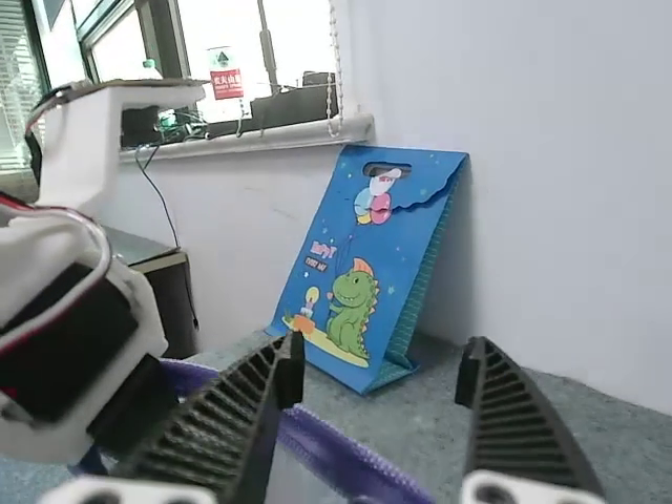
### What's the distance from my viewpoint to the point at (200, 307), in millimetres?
Approximately 1216 millimetres.

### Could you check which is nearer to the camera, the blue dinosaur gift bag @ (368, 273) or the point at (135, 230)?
The blue dinosaur gift bag @ (368, 273).

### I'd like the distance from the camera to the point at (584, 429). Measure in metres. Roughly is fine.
Approximately 0.39 metres.

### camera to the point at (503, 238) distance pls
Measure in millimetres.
Approximately 480 millimetres.

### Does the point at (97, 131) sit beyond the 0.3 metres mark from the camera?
No.

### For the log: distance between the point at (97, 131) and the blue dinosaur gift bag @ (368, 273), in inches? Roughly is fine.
Approximately 15 inches.

